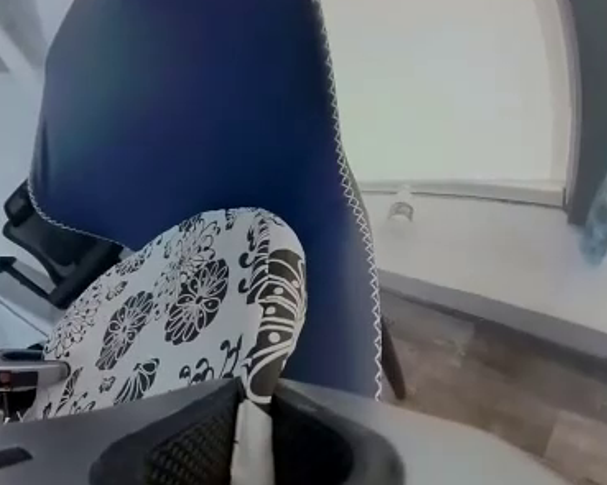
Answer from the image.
camera range to point (50, 237):
36.7 inches
deeper object, point (46, 370) vs point (35, 239):
Point (35, 239)
point (58, 249) compared to point (60, 377), nearer:
Point (60, 377)
point (43, 254) distance from lens:
35.2 inches
point (63, 249) depth estimate:
38.2 inches
point (63, 249)–point (60, 377) distance:
49.8 inches
